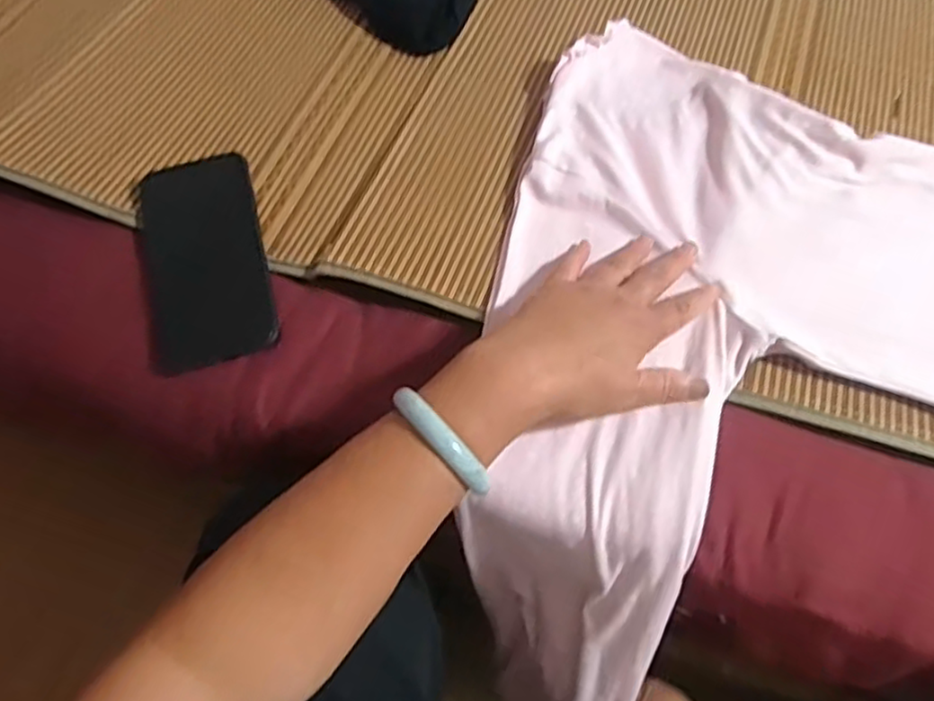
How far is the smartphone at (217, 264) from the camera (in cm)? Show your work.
Edges: (182, 163), (221, 364)
Real size across the line of sight ~ 14.7 cm
Apparent size = sqrt((221 - 182)**2 + (364 - 163)**2) = 205 px
Focal length ~ 690 px
Distance from the camera = focal length * real size / apparent size = 690 * 14.7 / 205 = 49.5 cm
